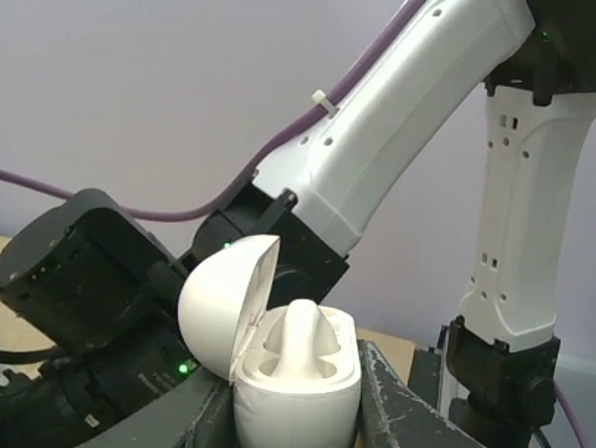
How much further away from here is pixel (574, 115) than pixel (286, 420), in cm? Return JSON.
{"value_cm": 27.2}
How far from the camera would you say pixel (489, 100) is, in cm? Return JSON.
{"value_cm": 40.0}
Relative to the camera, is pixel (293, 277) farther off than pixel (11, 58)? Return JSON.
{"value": false}
